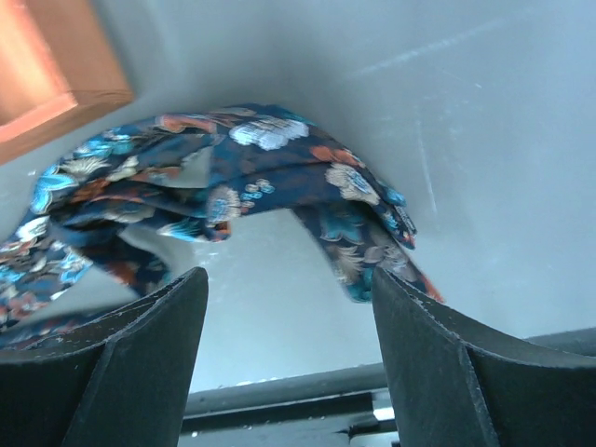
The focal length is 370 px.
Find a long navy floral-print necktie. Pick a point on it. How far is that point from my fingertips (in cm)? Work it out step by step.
Where the fingertips would meet: pixel (288, 276), depth ≈ 14.9 cm
Long navy floral-print necktie: pixel (179, 174), depth ≈ 21.7 cm
Ahead = object depth - fingertip depth = 21.7 - 14.9 = 6.8 cm
Right of the fingertips ≈ -6.7 cm
Down from the fingertips ≈ -5.1 cm
Distance = √(ahead² + right² + down²) = √(6.8² + (-6.7)² + (-5.1)²) = 10.8 cm
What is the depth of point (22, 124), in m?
0.17
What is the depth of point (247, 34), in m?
0.19
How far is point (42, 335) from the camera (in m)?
0.27
